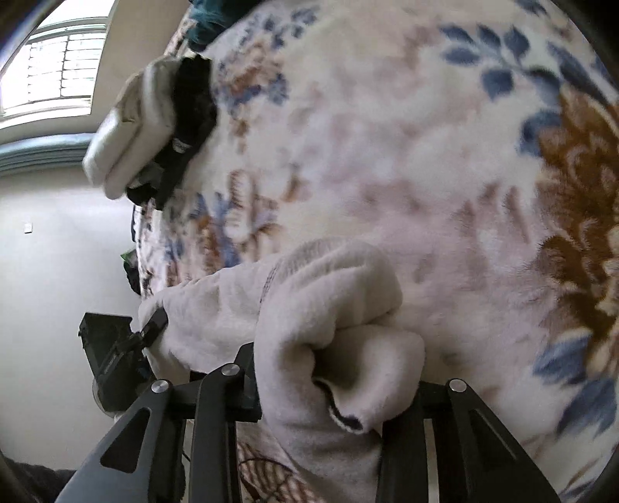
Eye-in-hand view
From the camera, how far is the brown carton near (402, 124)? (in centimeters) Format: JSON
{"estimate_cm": null}

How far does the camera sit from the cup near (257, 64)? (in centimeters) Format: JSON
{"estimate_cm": null}

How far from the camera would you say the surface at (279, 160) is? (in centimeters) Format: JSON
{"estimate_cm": 19.4}

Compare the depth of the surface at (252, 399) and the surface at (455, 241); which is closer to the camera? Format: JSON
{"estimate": "surface at (252, 399)"}

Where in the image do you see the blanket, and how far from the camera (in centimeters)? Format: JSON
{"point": [387, 155], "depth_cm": 12.7}

